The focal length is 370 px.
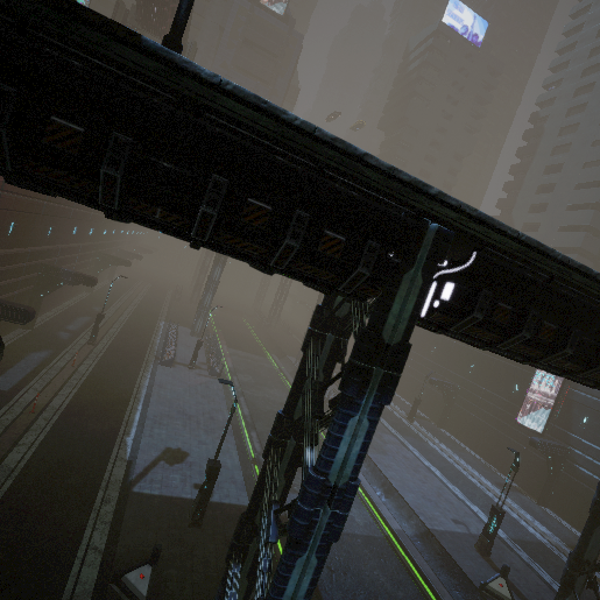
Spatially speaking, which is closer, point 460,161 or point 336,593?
point 336,593

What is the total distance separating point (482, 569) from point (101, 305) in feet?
129

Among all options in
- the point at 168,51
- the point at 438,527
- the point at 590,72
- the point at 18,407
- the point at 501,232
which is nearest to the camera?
the point at 168,51

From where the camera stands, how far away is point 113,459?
53.7 feet

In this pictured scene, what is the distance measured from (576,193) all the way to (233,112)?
59281 mm

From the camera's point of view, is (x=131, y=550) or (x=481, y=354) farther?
(x=481, y=354)

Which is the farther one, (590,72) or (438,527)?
(590,72)

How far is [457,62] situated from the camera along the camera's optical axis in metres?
71.2

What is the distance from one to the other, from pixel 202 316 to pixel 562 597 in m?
37.3

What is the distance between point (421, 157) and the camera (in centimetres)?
7214

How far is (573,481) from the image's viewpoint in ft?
88.5

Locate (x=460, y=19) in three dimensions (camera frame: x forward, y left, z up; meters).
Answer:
(69.61, -30.55, 53.25)

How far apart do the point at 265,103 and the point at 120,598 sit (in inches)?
521

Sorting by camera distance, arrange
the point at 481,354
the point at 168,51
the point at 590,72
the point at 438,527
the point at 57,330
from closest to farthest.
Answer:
the point at 168,51 < the point at 438,527 < the point at 57,330 < the point at 481,354 < the point at 590,72

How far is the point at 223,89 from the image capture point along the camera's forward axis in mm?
4644

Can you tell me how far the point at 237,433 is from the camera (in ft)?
80.3

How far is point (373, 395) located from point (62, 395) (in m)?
19.2

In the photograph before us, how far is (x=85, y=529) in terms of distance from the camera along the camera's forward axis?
12.5m

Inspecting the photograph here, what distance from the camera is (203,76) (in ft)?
14.2

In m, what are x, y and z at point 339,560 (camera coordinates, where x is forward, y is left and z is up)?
(16.65, -1.79, -11.59)

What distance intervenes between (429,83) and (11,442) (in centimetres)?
8129

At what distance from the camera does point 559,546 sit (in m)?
22.7

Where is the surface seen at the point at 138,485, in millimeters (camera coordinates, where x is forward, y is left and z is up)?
(15339, 6557, -7512)
